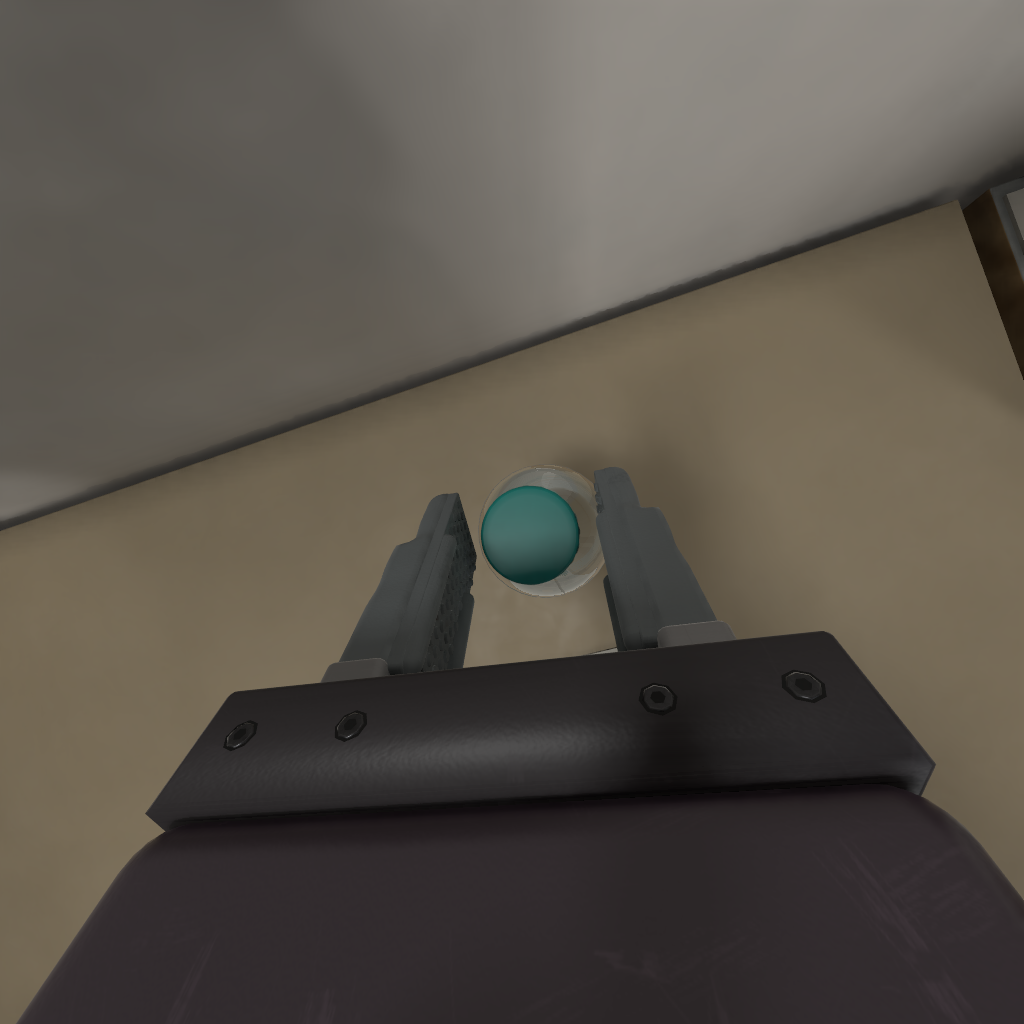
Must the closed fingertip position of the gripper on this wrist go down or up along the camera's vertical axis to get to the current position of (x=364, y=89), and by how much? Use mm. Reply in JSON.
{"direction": "up", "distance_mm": 142}

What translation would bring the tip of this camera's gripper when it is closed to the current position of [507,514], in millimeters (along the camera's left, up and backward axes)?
(8, 1, 14)

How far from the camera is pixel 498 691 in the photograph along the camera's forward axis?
0.06 meters

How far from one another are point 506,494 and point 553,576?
0.098ft

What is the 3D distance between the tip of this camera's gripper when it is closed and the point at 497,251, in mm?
173

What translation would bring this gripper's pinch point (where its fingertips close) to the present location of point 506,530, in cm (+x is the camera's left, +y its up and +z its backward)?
(0.9, -0.5, 1.4)

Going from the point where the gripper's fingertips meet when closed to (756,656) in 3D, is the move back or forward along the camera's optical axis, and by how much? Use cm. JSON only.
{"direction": "back", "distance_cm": 9.4}

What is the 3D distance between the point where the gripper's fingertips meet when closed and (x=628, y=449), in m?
0.21

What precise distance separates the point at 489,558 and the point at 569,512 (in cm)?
2.9

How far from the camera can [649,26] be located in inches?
5.90

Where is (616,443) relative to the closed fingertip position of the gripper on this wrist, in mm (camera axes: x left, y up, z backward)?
(-75, 55, -189)

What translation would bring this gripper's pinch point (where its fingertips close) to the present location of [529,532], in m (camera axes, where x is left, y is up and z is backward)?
(0.001, -0.005, 0.016)

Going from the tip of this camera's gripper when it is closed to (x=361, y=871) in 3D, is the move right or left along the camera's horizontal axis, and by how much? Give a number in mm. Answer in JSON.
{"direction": "left", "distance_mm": 23}

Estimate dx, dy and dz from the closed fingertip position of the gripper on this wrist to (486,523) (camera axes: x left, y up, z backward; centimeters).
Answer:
(1.5, -0.2, 1.3)

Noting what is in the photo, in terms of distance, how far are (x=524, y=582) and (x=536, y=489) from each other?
1.17 inches

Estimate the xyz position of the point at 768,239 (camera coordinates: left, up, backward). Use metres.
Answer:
(-0.185, 0.196, -0.313)

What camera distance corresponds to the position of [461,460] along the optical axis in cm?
36.1

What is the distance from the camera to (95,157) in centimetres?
14.2

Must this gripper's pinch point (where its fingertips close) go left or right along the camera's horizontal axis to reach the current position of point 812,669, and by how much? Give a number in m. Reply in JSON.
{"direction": "right", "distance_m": 0.032}

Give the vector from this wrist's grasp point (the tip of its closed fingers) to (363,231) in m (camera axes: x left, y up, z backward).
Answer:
(0.076, 0.132, -0.050)
